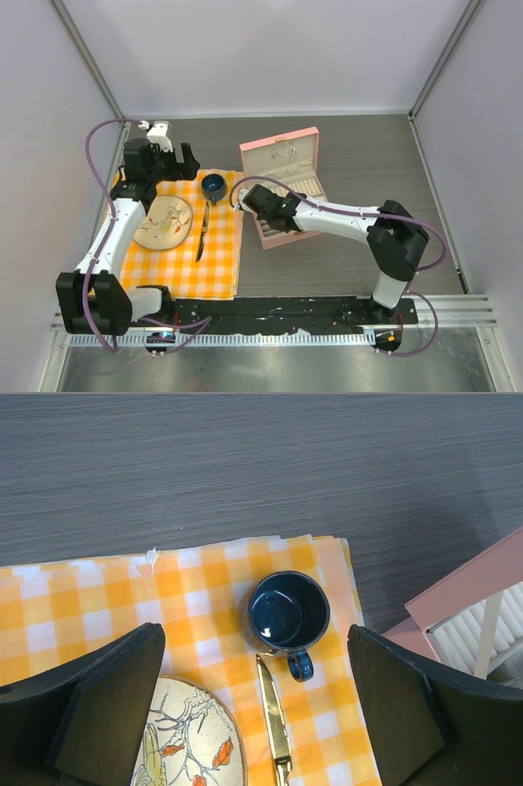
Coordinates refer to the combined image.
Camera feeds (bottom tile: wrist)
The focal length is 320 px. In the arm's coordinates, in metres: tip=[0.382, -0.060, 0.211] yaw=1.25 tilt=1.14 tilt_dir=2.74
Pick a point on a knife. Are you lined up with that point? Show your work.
Knife: pixel (274, 716)
Spot straight below the gripper: (225, 656)
Offset right in the picture ~ 0.051 m
Offset up in the picture ~ -0.060 m
Picture right, in the arm's axes = (cos(yaw), sin(yaw)) = (cos(1.25), sin(1.25)) = (0.315, 0.949)
Picture up, in the arm's axes = (-sin(yaw), cos(yaw)) = (-0.949, 0.315)
Move = offset right * picture right + offset up * picture up = 0.051 * (0.315, 0.949) + (-0.060) * (-0.949, 0.315) = (0.073, 0.029) m
Goal = tip + move = (0.382, -0.060) + (0.073, 0.029) = (0.455, -0.031) m
Length of the move = sqrt(0.073**2 + 0.029**2) = 0.079 m
Lined up (within 0.02 m)? 0.079 >= 0.02, so no
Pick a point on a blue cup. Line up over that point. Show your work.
Blue cup: pixel (288, 613)
Spot straight below the gripper: (225, 656)
Offset right in the picture ~ 0.066 m
Offset up in the picture ~ 0.046 m
Picture right, in the arm's axes = (cos(yaw), sin(yaw)) = (cos(1.25), sin(1.25)) = (0.315, 0.949)
Picture up, in the arm's axes = (-sin(yaw), cos(yaw)) = (-0.949, 0.315)
Move = offset right * picture right + offset up * picture up = 0.066 * (0.315, 0.949) + 0.046 * (-0.949, 0.315) = (-0.023, 0.077) m
Goal = tip + move = (0.382, -0.060) + (-0.023, 0.077) = (0.359, 0.017) m
Length of the move = sqrt((-0.023)**2 + 0.077**2) = 0.080 m
Lined up to begin with (within 0.02 m)? 0.080 >= 0.02, so no
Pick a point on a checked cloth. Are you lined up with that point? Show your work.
Checked cloth: pixel (91, 607)
Spot straight below the gripper: (225, 656)
Offset right in the picture ~ -0.133 m
Offset up in the picture ~ 0.048 m
Picture right, in the arm's axes = (cos(yaw), sin(yaw)) = (cos(1.25), sin(1.25)) = (0.315, 0.949)
Picture up, in the arm's axes = (-sin(yaw), cos(yaw)) = (-0.949, 0.315)
Move = offset right * picture right + offset up * picture up = -0.133 * (0.315, 0.949) + 0.048 * (-0.949, 0.315) = (-0.087, -0.111) m
Goal = tip + move = (0.382, -0.060) + (-0.087, -0.111) = (0.295, -0.171) m
Length of the move = sqrt((-0.087)**2 + (-0.111)**2) = 0.141 m
Lined up (within 0.02 m)? 0.141 >= 0.02, so no
